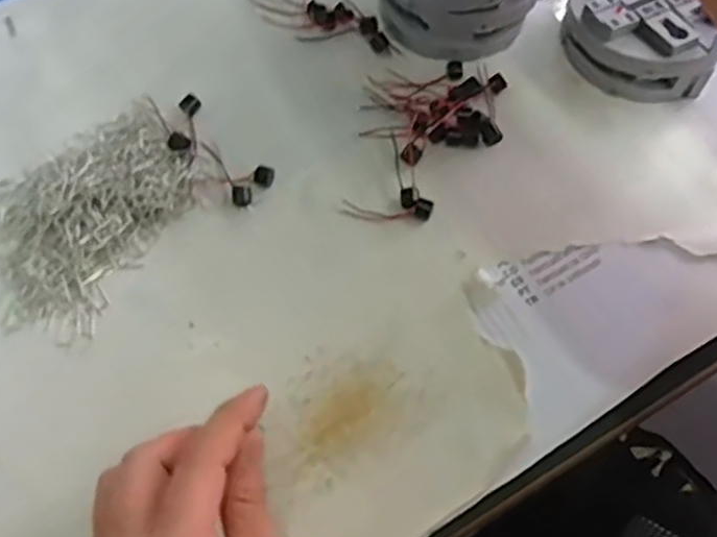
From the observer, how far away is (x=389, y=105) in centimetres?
46.3

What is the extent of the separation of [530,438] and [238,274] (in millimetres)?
186

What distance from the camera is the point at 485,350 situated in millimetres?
396

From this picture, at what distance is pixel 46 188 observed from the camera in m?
0.434

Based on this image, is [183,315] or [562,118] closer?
[183,315]

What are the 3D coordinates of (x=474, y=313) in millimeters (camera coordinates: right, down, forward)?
(65, 25, 407)

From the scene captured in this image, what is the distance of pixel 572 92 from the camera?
470 mm

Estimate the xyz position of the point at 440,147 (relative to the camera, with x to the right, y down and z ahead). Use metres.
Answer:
(0.052, -0.076, 0.452)

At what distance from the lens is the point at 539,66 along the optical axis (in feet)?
1.571

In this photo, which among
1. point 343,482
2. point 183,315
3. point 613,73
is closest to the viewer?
point 343,482

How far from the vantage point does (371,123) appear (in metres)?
0.462

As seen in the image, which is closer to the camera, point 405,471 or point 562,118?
point 405,471

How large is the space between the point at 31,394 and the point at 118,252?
8.8cm

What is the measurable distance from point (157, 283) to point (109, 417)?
7.9 centimetres

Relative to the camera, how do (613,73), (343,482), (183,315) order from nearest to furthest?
(343,482)
(183,315)
(613,73)

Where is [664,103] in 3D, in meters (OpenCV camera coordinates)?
(0.199, -0.107, 0.462)

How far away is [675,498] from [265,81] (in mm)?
388

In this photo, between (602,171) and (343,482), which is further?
(602,171)

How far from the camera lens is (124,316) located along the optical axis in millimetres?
412

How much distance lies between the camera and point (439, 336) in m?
0.401

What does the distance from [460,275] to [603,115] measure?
149 mm

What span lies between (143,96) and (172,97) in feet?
0.059

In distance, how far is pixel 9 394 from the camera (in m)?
0.394
